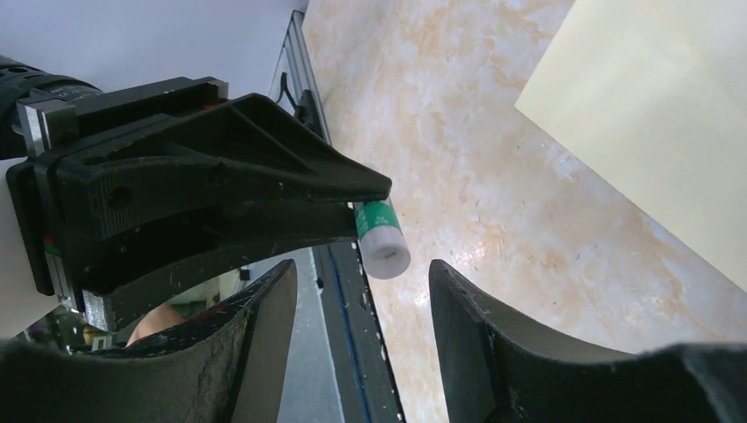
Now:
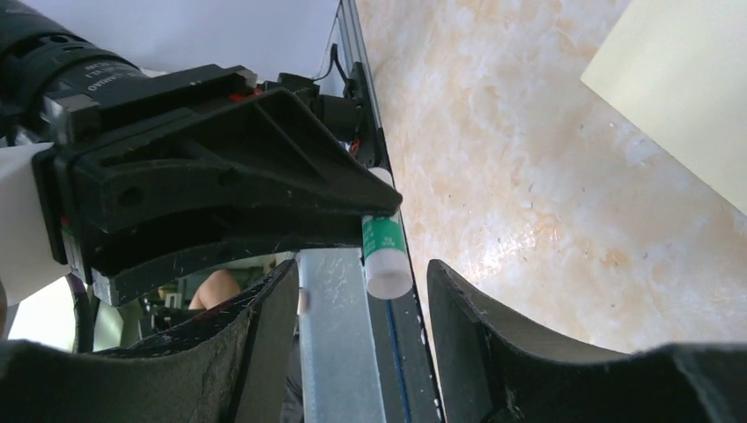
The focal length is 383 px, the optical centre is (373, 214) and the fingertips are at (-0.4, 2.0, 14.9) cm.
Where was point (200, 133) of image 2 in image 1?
[180, 138]
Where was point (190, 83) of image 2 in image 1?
[163, 92]
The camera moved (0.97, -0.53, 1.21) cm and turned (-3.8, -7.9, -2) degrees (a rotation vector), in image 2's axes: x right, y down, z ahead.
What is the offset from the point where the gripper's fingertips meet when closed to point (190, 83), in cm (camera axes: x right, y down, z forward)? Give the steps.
In image 1: (163, 92)
Lens distortion: small
Corrected for the turn = (163, 92) rotated by (3.8, 7.9, 2) degrees = (228, 66)
Shift in x = 228 - 190 = 38 px
Pixels from centre = 228 - 373 = -145 px
Depth = (focal length · move right - pixels from centre · move ahead) / shift = (383 · 0.97 - (-145) · 1.21) / 38 = (371.51 - (-175.45)) / 38 = 546.96 / 38 = 14.4 cm
Right of the camera = (x - centre x) · depth / focal length = (190 - 373) · 14.4 / 383 = -6.9 cm
Down from the camera = (y - centre y) · depth / focal length = (83 - 214) · 14.4 / 383 = -4.9 cm
From the fingertips = (right, down, depth) - fingertips = (-6.9, -4.9, 14.4) - (-0.4, 2.0, 14.9) = (-6.5, -6.9, -0.5) cm
Would closing now pinch that exact spot? no
